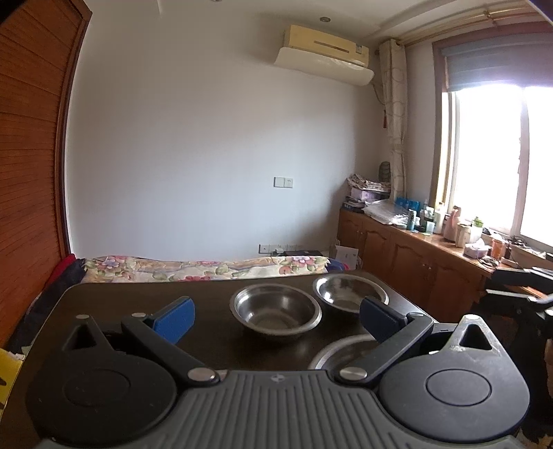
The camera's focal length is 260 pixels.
Distance between the spot at pixel (70, 140) and the dark table at (121, 293) please
Report lengths in m. 1.99 m
I'm checking: the spot at pixel (265, 164) further than 0.9 m from the camera? yes
Is the gap between the camera and the dark table at (121, 293) smaller than 0.2 m? no
